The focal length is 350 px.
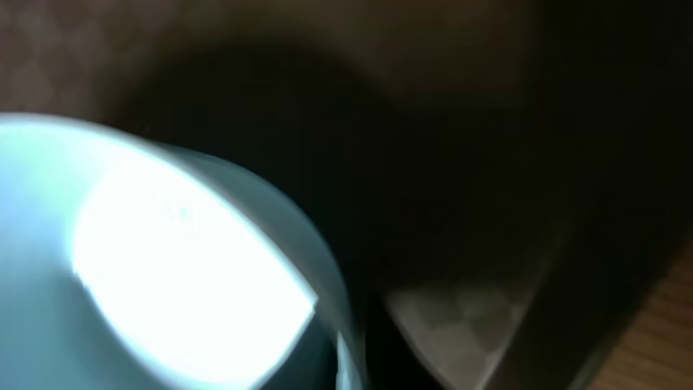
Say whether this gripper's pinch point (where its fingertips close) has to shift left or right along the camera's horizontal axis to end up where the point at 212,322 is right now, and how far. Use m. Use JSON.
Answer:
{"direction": "left", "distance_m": 0.045}

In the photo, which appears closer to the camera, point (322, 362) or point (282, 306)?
point (322, 362)

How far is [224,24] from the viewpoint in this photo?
0.320 ft

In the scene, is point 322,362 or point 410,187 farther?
point 410,187

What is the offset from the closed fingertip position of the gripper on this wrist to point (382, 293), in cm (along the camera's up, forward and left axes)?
(0.5, 1.2, -1.2)

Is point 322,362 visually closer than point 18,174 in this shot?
Yes

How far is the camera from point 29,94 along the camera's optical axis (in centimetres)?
11.1

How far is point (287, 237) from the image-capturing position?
0.341 feet

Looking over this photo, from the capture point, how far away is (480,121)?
0.092 m

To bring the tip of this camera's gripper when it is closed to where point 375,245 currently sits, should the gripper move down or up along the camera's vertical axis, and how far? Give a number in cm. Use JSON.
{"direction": "up", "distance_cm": 1.9}

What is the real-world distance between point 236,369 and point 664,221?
0.445 feet

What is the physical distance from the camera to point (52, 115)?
112mm

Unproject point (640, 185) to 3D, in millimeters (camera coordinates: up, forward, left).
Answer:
(2, 90, -77)

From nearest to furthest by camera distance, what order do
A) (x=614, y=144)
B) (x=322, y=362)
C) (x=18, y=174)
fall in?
(x=322, y=362) < (x=614, y=144) < (x=18, y=174)

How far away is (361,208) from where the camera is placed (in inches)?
4.03

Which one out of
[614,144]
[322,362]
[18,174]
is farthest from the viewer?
[18,174]

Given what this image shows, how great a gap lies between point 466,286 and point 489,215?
0.073 feet

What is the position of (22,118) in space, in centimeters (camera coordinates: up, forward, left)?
(2.4, 11.2, 10.3)

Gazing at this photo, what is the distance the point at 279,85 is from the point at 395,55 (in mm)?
33

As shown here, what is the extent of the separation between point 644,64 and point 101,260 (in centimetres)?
17.3

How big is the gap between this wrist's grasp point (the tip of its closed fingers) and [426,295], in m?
0.027

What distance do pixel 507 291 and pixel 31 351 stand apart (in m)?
0.155

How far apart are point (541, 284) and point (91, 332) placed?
153mm

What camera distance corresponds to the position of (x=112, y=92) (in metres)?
0.107

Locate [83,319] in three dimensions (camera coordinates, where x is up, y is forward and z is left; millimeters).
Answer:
(-46, 127, 95)

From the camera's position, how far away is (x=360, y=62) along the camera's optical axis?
94mm

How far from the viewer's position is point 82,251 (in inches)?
4.93
